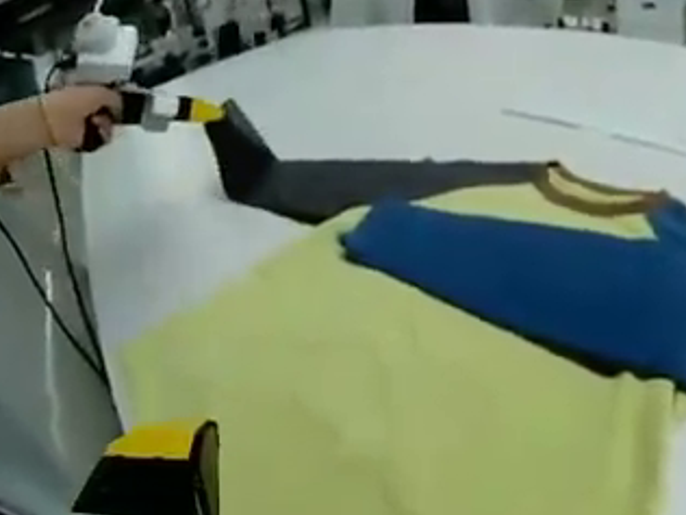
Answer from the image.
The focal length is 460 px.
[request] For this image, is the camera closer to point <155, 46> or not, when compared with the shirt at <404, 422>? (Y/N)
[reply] N
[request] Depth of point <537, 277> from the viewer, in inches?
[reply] Close to 11.9 in.
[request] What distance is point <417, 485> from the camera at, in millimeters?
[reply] The depth is 213 mm.
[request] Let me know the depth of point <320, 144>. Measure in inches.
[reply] It's about 25.4 in away.
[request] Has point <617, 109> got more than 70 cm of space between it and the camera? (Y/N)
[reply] N
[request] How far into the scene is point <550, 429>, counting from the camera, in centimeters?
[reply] Its depth is about 21.2 cm.
